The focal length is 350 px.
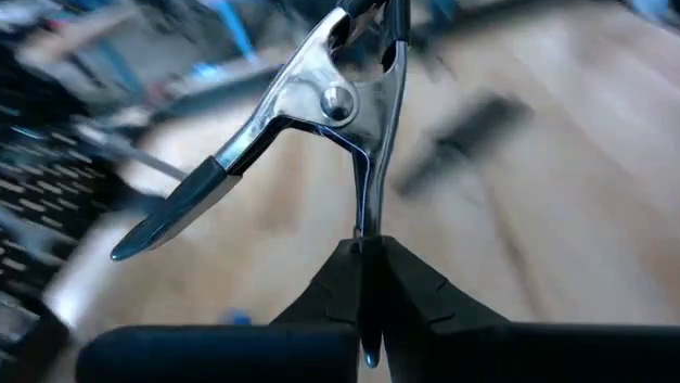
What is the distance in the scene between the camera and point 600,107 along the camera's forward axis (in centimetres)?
31.0

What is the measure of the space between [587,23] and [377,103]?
0.47m

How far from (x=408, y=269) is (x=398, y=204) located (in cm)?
22.5

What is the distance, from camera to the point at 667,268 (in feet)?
0.66

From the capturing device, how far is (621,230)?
0.22 metres

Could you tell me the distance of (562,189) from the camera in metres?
0.26

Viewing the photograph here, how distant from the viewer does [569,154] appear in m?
0.28

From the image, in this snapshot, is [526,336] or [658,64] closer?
[526,336]

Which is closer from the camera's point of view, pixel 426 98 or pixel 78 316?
pixel 78 316

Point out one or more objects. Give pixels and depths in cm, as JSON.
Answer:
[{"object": "silver spring clamp", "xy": [317, 114], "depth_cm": 9.4}]

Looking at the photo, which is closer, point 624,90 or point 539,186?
point 539,186

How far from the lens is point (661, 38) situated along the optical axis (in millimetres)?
355

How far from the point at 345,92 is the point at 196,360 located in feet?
0.24

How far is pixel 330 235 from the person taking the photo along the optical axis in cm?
30.1

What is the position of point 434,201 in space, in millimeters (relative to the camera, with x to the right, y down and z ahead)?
(79, 8, 293)

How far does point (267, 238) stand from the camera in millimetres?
324

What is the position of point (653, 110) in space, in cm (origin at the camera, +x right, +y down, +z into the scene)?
(26.1, -6.8, 29.0)

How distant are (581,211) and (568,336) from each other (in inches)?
10.05
